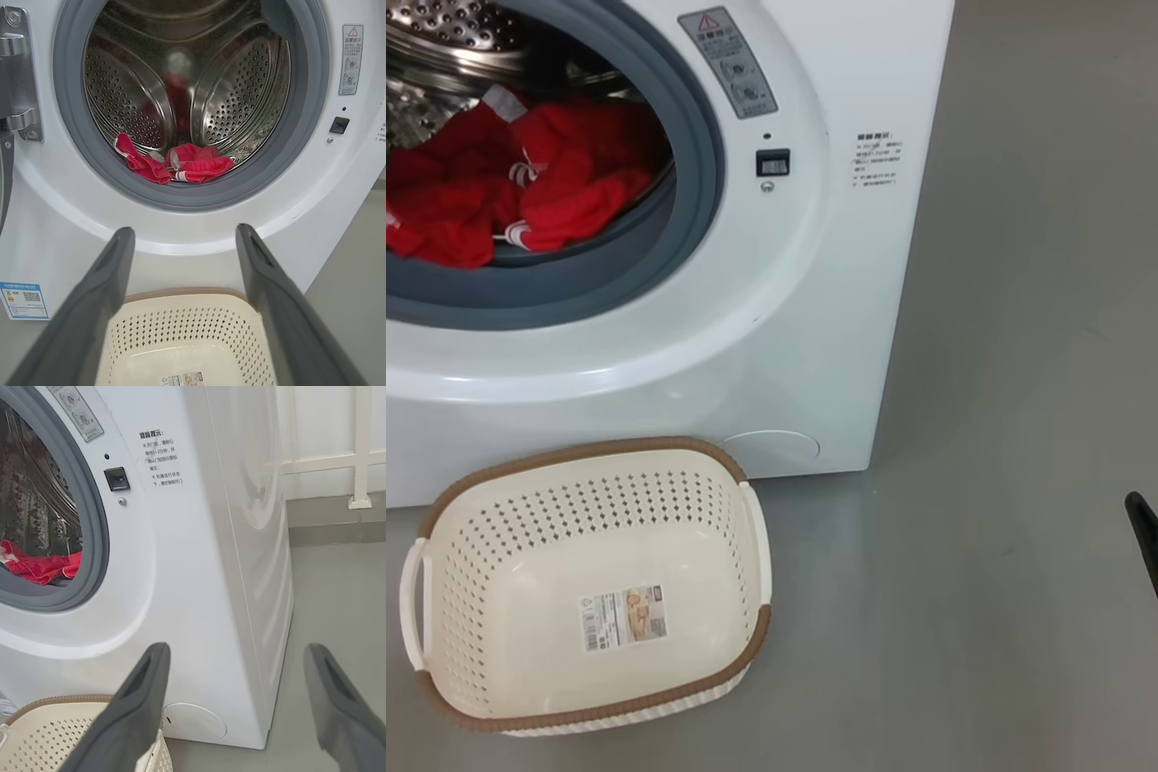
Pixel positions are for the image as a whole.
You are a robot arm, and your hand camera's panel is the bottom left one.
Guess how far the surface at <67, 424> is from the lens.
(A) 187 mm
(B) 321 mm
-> (B) 321 mm
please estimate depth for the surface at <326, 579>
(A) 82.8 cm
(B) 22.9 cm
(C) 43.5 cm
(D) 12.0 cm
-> (A) 82.8 cm
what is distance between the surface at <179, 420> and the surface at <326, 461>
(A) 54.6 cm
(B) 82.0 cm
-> (B) 82.0 cm
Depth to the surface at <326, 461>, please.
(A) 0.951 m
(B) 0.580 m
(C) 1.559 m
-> (A) 0.951 m
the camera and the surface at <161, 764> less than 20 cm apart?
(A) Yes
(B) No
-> (B) No
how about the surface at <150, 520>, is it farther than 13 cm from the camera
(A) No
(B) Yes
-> (B) Yes
